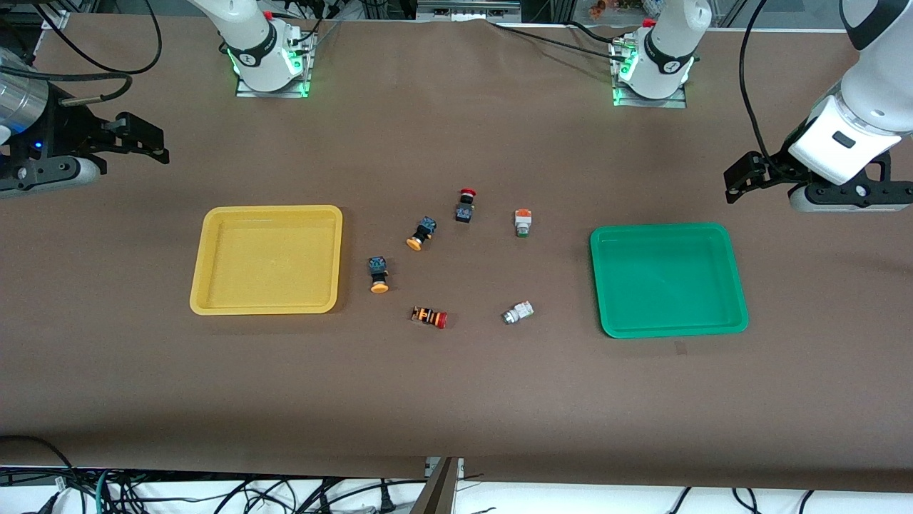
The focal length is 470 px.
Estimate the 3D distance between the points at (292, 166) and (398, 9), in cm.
153.3
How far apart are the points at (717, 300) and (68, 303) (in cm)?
149.8
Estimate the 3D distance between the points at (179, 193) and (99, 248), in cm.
21.9
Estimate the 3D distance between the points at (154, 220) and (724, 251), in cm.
137.1
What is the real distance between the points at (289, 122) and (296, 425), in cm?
75.8
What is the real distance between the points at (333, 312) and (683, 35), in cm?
101.0
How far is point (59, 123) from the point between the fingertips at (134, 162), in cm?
15.9
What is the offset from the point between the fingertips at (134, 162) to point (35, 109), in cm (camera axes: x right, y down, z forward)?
3.1, -1.5, -19.0
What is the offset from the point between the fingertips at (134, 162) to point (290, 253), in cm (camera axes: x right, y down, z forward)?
6.6, 12.6, 44.2
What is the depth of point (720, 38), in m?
1.308
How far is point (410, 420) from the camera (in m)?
0.987
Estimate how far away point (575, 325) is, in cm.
105.7
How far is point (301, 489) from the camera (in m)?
0.954
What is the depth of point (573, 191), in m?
1.163
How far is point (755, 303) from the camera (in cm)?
106.9
